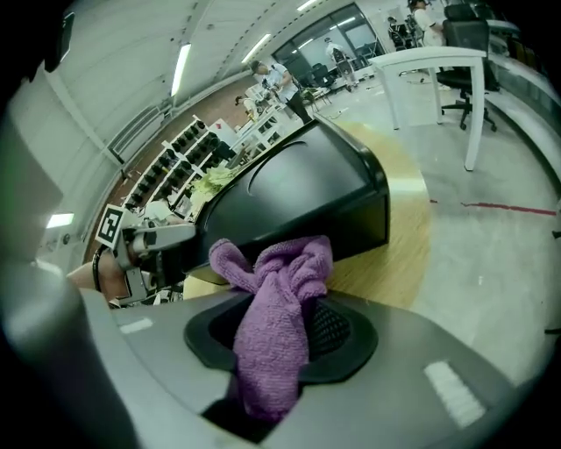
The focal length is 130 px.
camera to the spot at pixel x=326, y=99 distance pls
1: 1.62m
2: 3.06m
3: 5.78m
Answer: 2
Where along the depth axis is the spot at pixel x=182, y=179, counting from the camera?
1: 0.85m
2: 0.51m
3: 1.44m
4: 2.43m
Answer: 4
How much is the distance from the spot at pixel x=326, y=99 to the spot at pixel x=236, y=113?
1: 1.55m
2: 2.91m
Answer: 2
